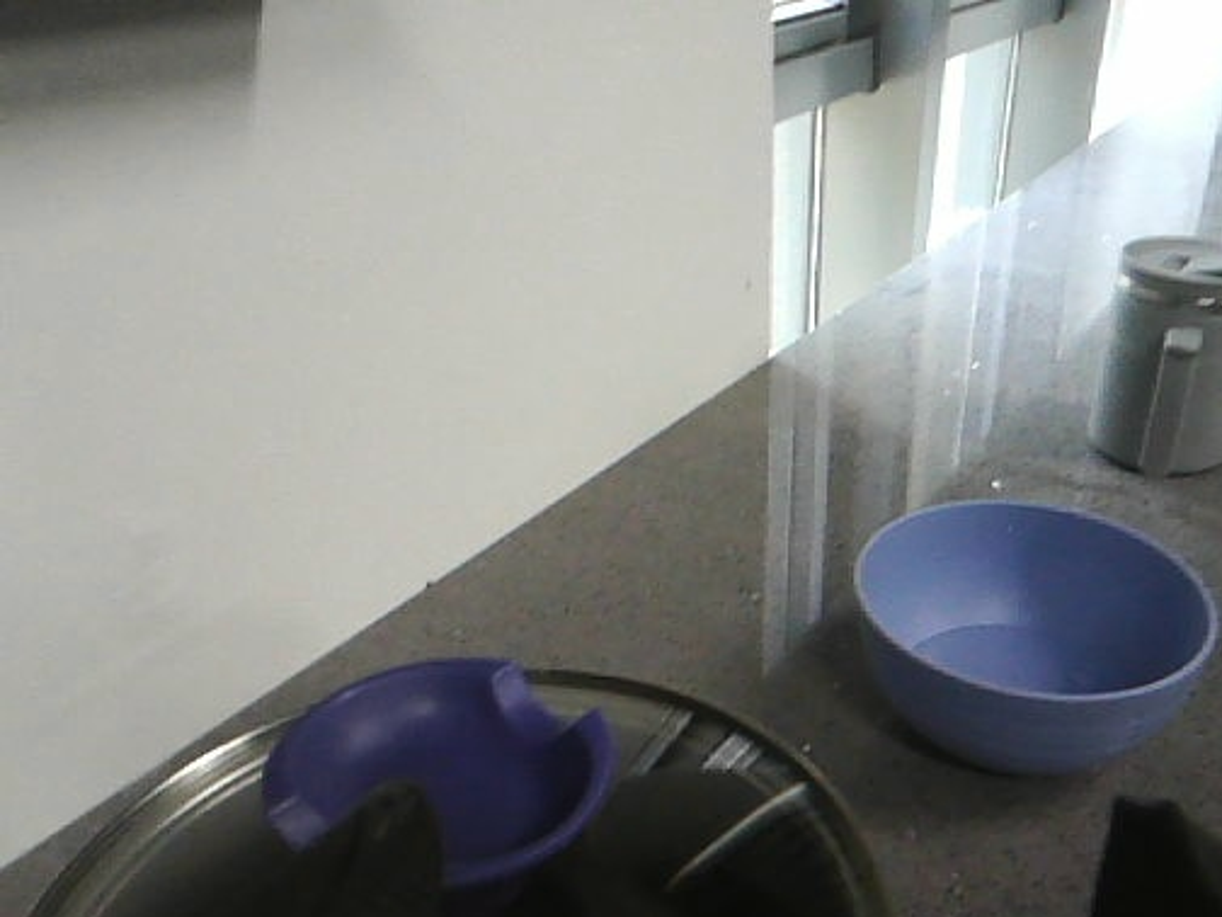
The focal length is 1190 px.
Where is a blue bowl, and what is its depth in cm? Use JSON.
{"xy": [1036, 636], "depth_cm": 56.2}
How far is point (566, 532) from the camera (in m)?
0.64
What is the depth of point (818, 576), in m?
0.62
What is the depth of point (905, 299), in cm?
96.3
